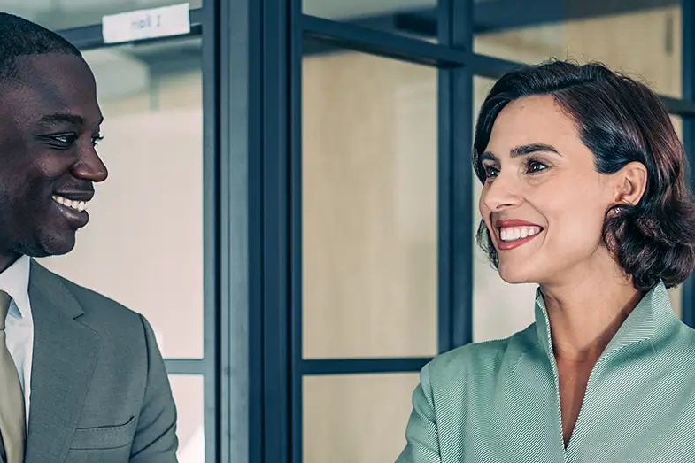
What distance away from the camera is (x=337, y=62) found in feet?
8.42

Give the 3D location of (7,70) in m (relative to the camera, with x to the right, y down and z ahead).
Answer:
(-0.45, -0.21, 1.84)

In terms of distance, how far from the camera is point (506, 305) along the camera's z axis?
3.02 meters

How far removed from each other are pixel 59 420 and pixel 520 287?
5.15ft

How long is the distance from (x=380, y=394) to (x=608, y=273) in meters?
0.89

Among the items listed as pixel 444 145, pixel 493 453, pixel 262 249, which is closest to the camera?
pixel 493 453

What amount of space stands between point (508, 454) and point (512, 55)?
1.45 m

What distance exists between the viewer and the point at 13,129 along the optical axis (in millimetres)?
1822

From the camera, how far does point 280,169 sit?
2.39 m

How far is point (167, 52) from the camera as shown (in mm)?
2510

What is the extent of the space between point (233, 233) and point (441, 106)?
0.65 m

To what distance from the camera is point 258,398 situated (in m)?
2.32

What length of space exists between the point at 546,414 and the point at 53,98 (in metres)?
0.76

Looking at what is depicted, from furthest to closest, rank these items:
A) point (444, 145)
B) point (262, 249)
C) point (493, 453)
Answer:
point (444, 145), point (262, 249), point (493, 453)

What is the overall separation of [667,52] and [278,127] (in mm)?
1502

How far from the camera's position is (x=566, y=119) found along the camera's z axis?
1.89m

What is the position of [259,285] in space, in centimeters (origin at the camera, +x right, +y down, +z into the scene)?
(-15, 9, 235)

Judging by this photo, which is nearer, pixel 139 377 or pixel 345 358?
pixel 139 377

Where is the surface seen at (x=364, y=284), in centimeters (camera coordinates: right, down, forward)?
(3, 10, 264)

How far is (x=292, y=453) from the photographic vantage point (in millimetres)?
2371

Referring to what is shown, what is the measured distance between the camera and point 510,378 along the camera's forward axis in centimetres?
181

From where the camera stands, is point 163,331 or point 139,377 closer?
point 139,377

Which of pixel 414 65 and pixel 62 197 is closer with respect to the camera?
pixel 62 197
